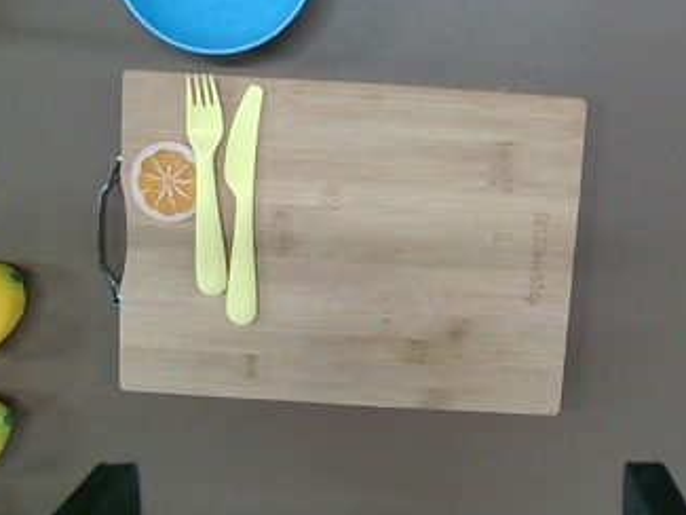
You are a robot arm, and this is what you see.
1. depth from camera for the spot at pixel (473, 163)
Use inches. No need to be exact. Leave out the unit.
23
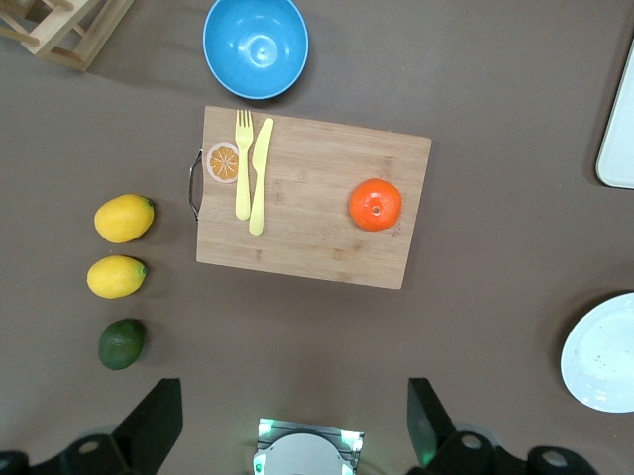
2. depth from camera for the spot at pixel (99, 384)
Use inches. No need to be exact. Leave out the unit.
26
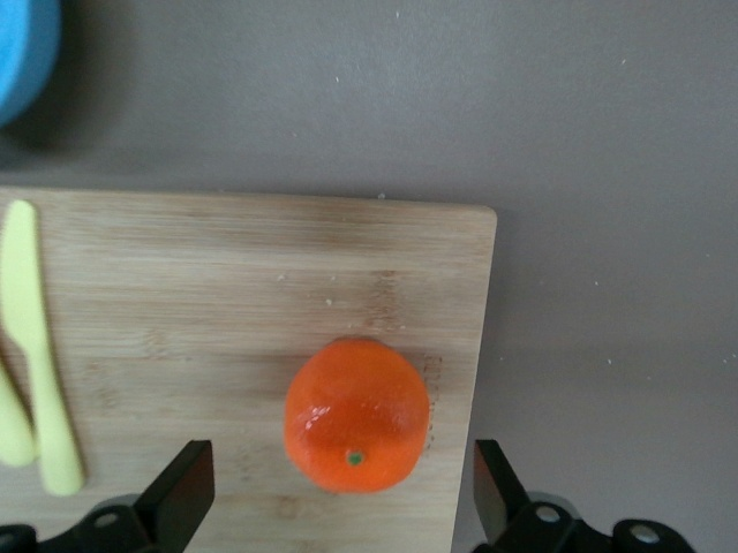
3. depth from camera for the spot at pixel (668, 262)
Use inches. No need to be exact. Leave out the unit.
10
